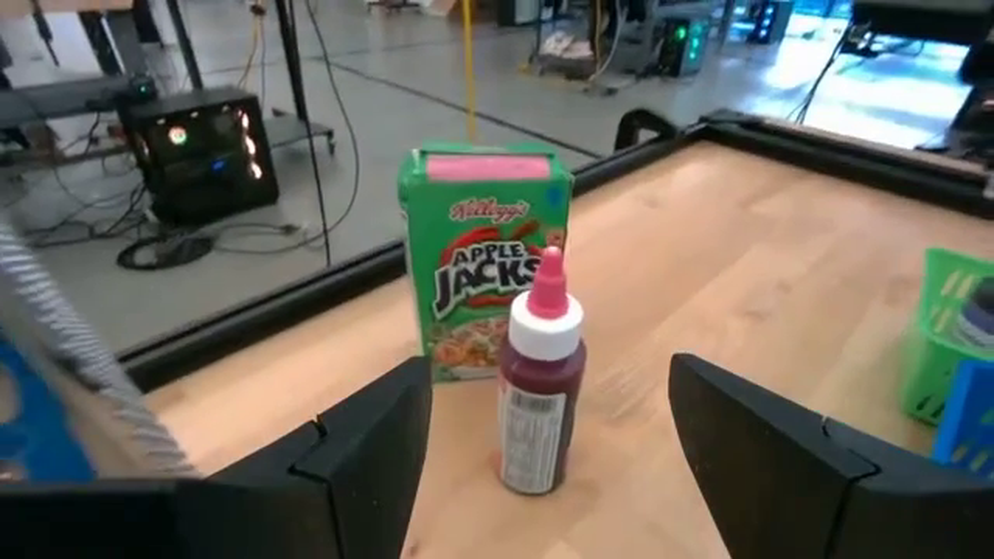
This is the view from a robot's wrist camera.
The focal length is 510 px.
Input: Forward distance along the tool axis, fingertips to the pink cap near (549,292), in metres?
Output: Approx. 0.07 metres.
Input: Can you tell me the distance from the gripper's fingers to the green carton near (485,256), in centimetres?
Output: I estimate 14 centimetres.
